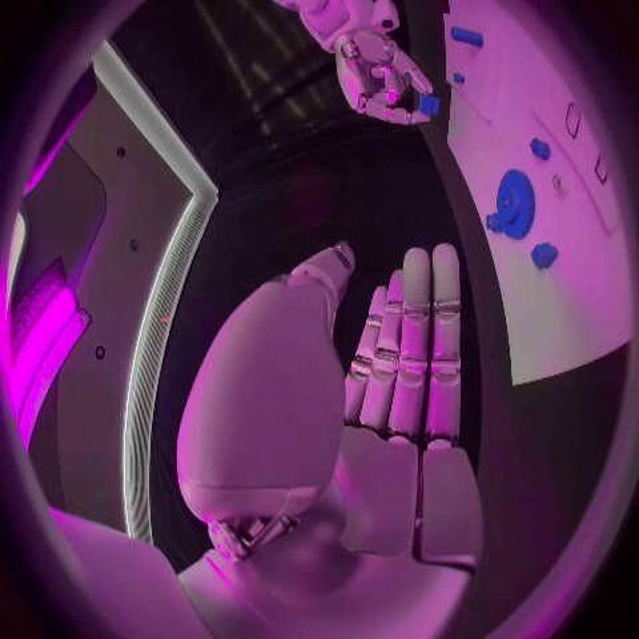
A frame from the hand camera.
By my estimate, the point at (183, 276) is 1020 millimetres from the camera.
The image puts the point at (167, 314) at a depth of 916 millimetres.
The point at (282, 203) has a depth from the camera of 903 millimetres.
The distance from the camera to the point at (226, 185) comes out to 1288 millimetres.
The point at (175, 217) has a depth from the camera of 971 millimetres.
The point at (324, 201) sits 795 millimetres from the camera.
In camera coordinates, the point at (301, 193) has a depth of 877 millimetres.
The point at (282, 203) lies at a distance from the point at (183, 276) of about 811 millimetres.
